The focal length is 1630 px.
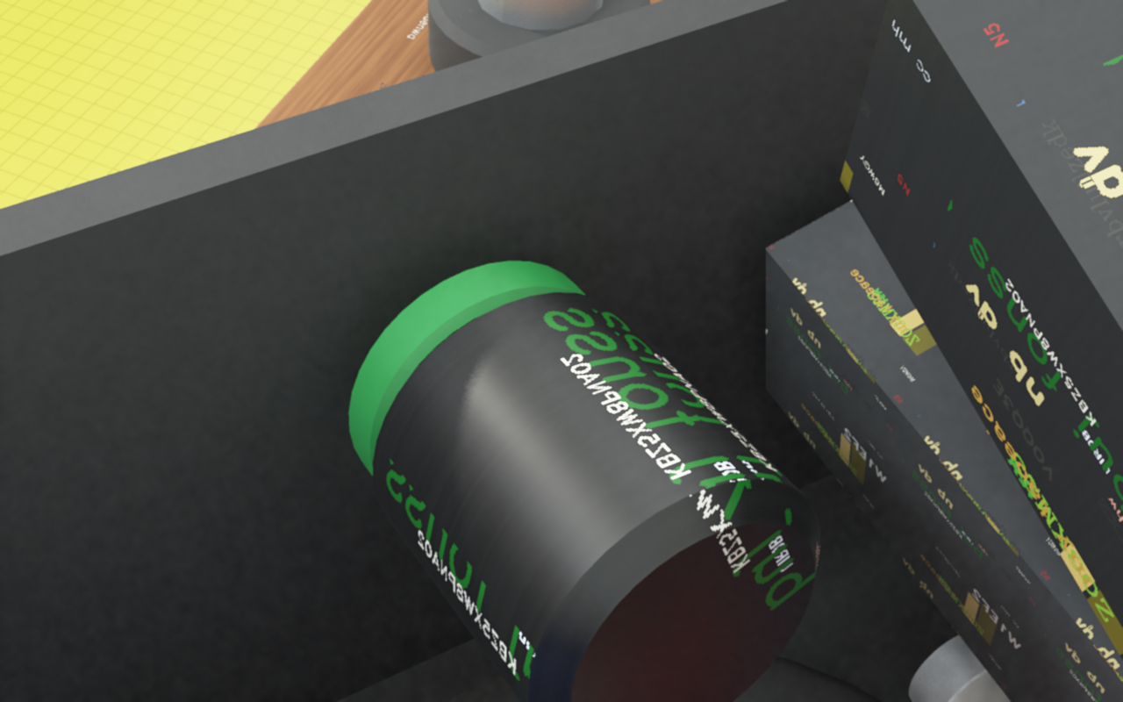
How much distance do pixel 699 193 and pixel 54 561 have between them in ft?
0.605

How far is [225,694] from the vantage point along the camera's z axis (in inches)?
18.41

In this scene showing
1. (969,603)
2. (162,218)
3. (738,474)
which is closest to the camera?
(738,474)

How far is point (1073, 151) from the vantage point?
0.285 meters

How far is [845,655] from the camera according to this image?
52.1 cm

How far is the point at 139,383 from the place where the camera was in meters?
0.365

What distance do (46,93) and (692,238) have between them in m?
1.821

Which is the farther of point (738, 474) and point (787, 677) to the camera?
point (787, 677)

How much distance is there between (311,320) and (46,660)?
118mm

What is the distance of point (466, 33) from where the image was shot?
679mm

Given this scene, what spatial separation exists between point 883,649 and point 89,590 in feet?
0.829

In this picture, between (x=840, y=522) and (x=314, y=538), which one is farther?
(x=840, y=522)

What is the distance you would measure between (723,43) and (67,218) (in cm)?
15.7

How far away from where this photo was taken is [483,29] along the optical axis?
68.2 centimetres

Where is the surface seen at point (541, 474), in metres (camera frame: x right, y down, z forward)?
(-0.004, 0.024, 0.319)

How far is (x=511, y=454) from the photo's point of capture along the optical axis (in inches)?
12.77

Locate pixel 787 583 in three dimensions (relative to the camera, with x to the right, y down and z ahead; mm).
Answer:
(46, 47, 332)

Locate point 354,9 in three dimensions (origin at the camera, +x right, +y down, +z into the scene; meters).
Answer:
(-0.283, -0.469, 2.238)

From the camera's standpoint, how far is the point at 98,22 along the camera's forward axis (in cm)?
219.5

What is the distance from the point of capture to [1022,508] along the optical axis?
37.2 cm

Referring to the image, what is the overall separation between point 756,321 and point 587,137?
0.373 feet

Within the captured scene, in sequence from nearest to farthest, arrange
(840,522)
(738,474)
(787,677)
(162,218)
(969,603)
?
(738,474)
(162,218)
(969,603)
(787,677)
(840,522)
